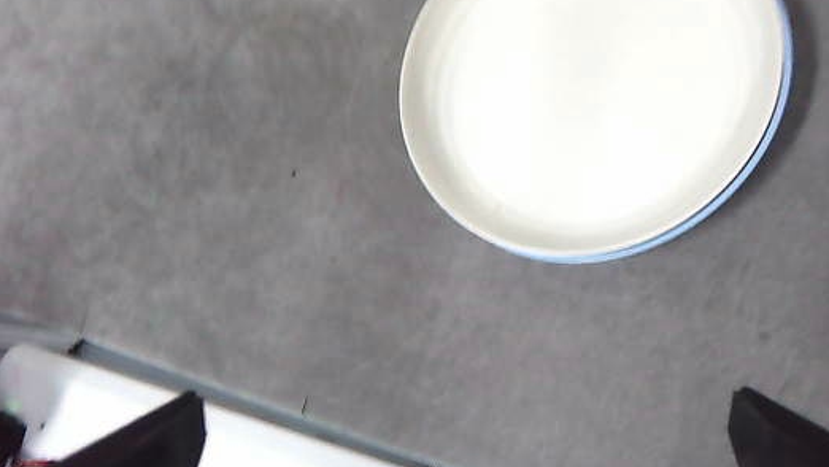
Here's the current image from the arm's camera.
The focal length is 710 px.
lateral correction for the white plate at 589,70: 6.9 cm right
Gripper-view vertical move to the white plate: Up
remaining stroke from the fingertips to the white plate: 30.8 cm
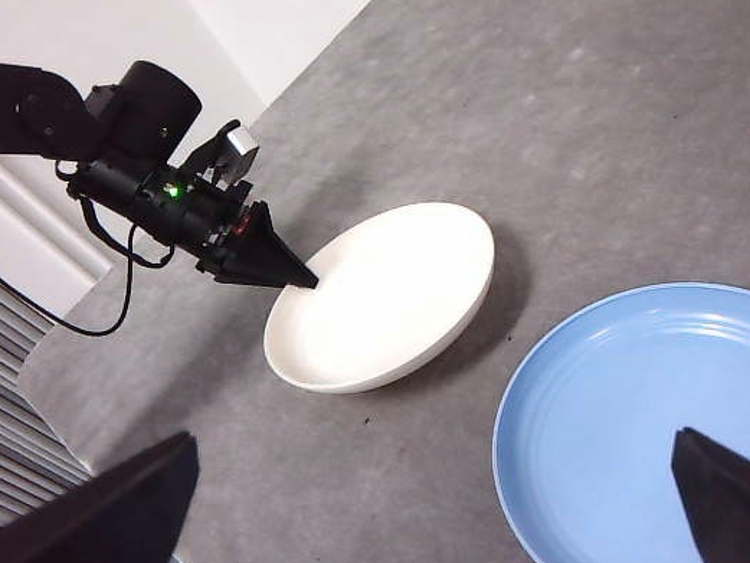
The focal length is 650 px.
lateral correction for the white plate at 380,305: 4.4 cm left
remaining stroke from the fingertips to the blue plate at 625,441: 21.7 cm
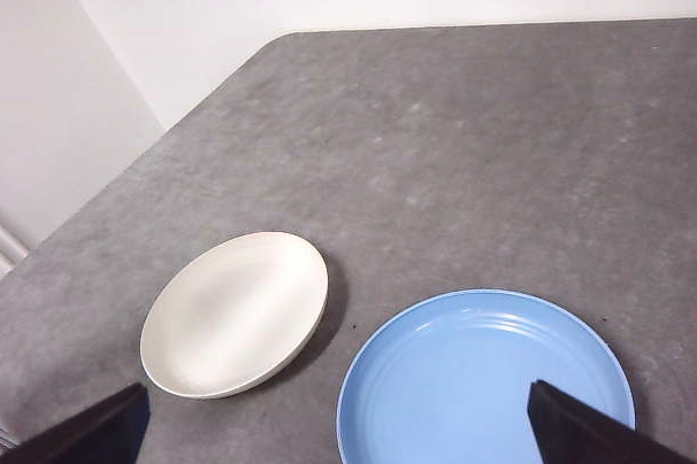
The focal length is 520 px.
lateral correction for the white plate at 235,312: 10.7 cm left
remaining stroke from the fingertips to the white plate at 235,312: 38.3 cm
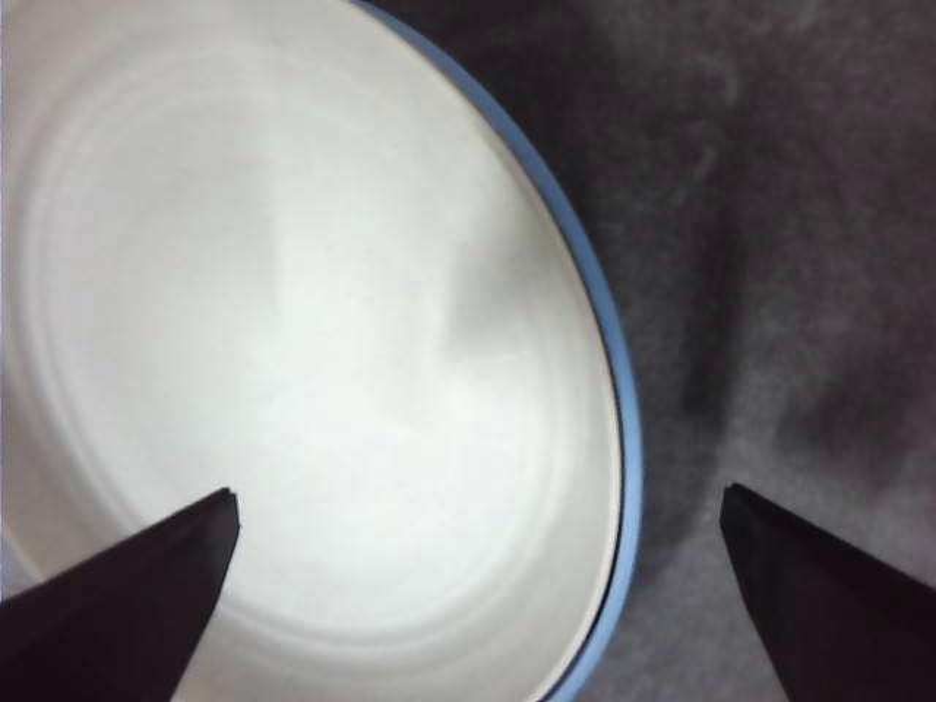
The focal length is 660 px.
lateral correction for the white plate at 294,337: 5.2 cm left
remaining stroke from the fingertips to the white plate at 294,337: 6.7 cm
